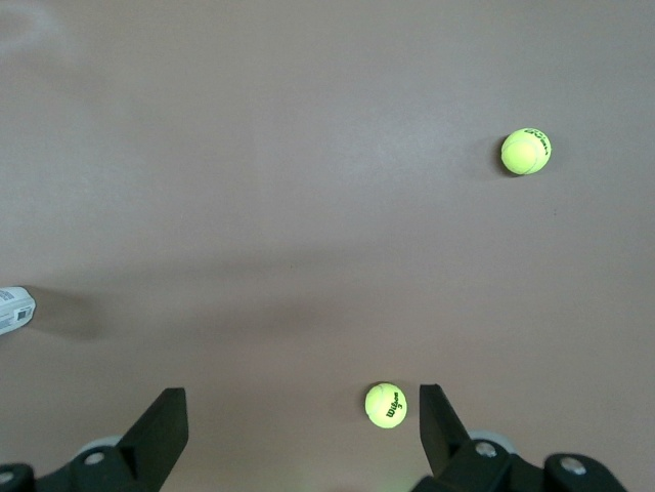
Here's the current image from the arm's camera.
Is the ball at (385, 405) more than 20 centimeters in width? no
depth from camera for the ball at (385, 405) approx. 24.9 inches
